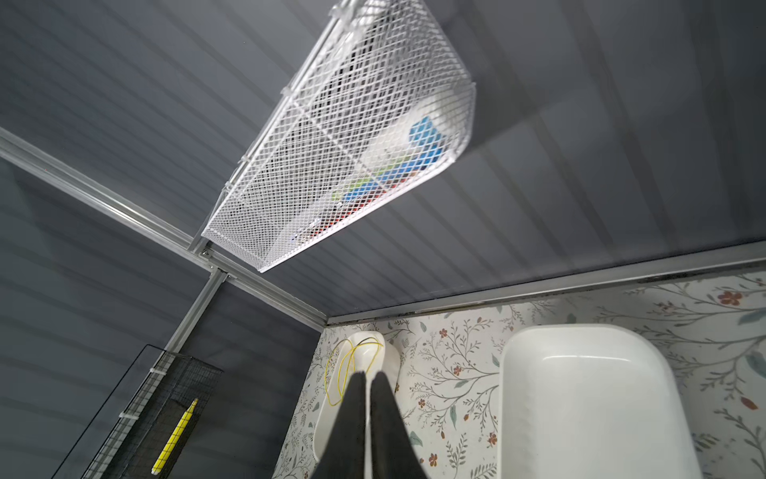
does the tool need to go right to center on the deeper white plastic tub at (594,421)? Yes
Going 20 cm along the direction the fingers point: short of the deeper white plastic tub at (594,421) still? No
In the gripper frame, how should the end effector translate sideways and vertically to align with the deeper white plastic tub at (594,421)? 26.7 cm to the right, 23.8 cm down
